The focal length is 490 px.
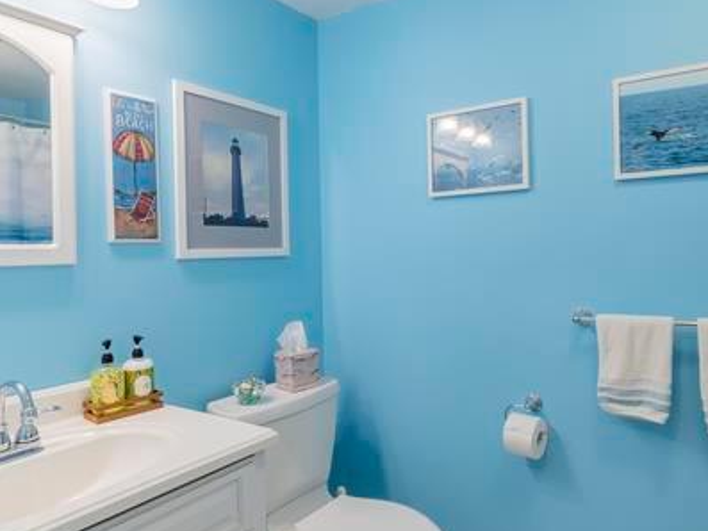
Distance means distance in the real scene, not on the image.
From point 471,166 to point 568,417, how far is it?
922 millimetres

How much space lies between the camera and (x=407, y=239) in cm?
191

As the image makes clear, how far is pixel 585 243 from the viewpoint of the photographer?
1.49 m

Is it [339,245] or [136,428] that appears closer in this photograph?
[136,428]

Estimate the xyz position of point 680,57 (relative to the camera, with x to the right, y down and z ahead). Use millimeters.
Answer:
(957, -610, 1293)

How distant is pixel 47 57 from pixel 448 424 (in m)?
1.67

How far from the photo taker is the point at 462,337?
178cm

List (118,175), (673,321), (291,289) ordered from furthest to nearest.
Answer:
(291,289)
(118,175)
(673,321)

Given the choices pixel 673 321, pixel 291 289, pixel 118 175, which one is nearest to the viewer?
pixel 673 321

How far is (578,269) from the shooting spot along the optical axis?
150 cm

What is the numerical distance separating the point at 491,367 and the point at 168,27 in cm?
156

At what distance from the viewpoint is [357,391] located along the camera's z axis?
2.09 meters

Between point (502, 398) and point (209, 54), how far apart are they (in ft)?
5.14

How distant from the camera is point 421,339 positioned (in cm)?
189

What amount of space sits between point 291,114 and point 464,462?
1.51m

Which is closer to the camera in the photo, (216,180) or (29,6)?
(29,6)

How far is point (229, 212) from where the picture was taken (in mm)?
1812

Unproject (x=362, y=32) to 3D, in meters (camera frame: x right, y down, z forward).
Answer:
(0.05, -0.96, 2.01)

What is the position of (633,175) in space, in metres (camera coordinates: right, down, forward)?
(0.85, -0.27, 1.38)

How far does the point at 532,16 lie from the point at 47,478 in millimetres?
1873

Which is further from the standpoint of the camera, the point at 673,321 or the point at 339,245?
the point at 339,245

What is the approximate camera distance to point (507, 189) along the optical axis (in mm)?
1637

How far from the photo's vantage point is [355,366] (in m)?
2.09
